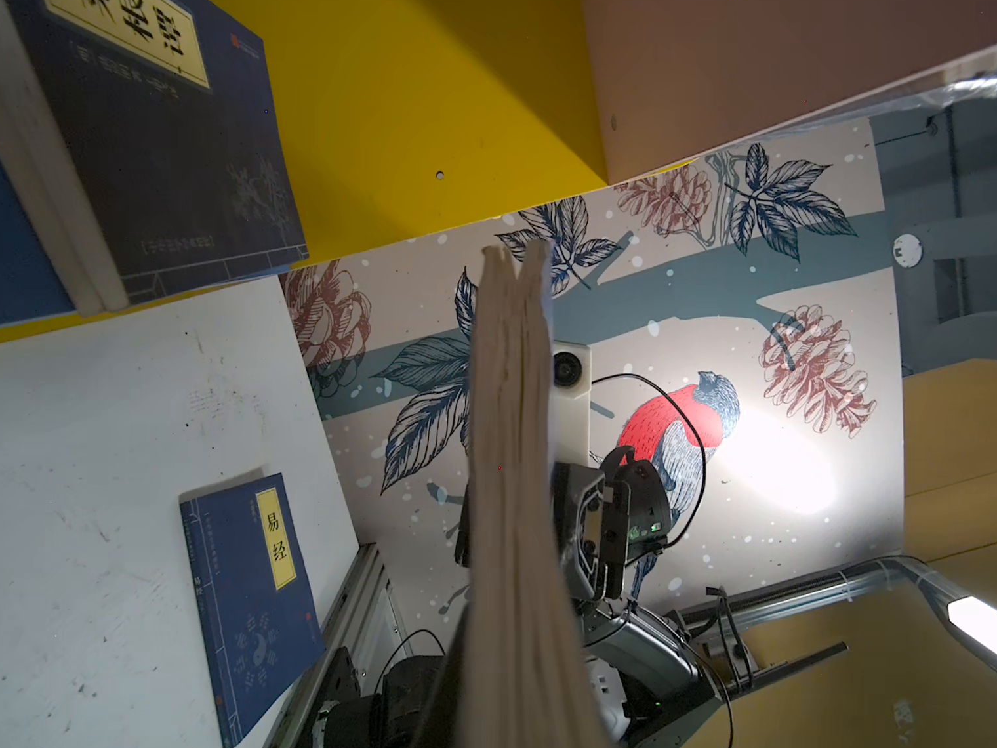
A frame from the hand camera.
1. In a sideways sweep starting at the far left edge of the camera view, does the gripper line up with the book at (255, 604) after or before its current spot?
before
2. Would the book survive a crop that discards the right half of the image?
yes
